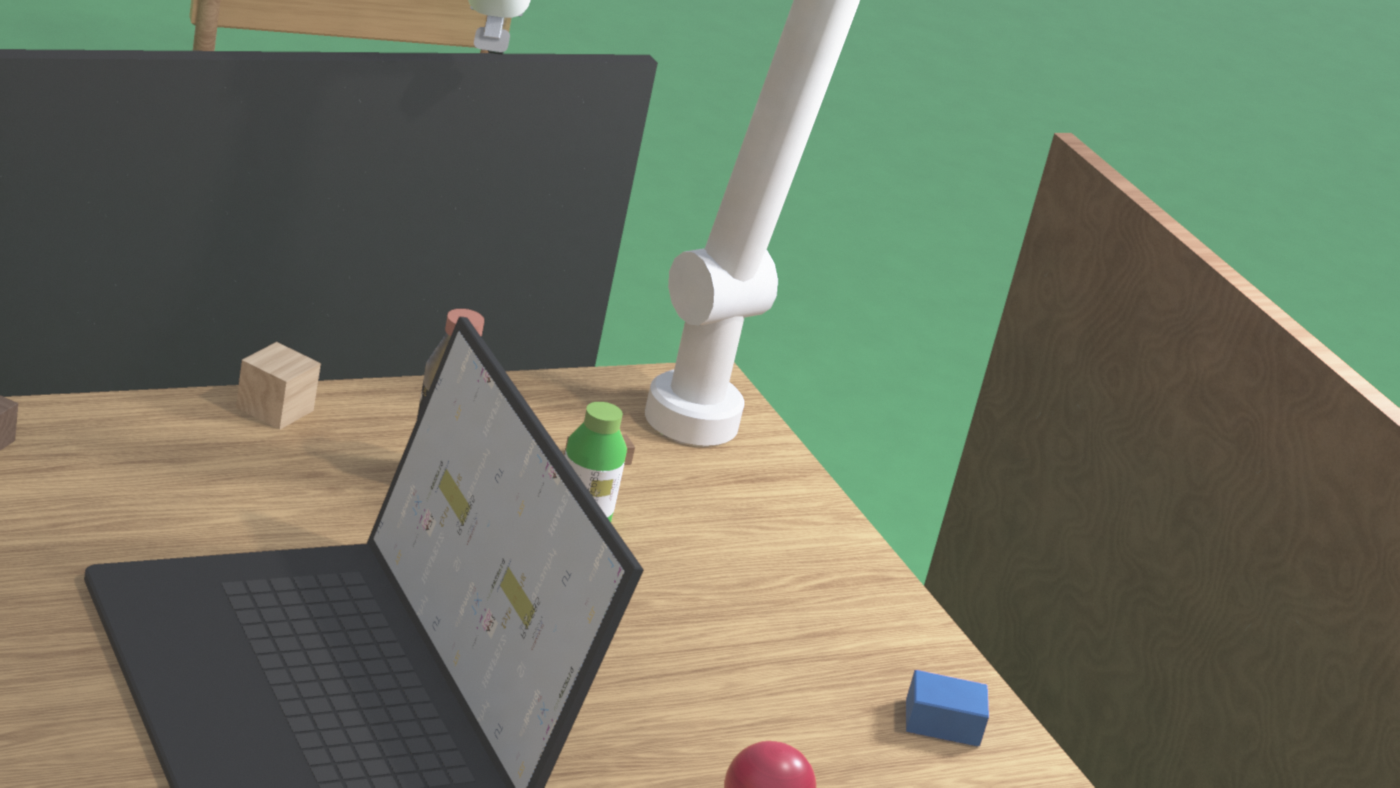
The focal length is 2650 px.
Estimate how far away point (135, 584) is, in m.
2.00
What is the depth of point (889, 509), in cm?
372.5
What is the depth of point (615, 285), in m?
4.16
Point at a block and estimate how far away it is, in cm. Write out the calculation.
Location: (947, 708)
Endpoints: (906, 699), (988, 716)
Size in the image = sqrt((988 - 906)^2 + (716 - 699)^2) = 84 px
True size ≈ 6.5 cm
Distance from the camera = focal length * true size / size in the image = 2650 * 6.5 / 84 = 205.1 cm
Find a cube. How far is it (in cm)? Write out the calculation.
Location: (277, 385)
Endpoints: (241, 367), (314, 403)
Size in the image = sqrt((314 - 241)^2 + (403 - 367)^2) = 81 px
True size ≈ 7.1 cm
Distance from the camera = focal length * true size / size in the image = 2650 * 7.1 / 81 = 232.3 cm
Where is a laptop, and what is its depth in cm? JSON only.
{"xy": [389, 619], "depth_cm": 203.2}
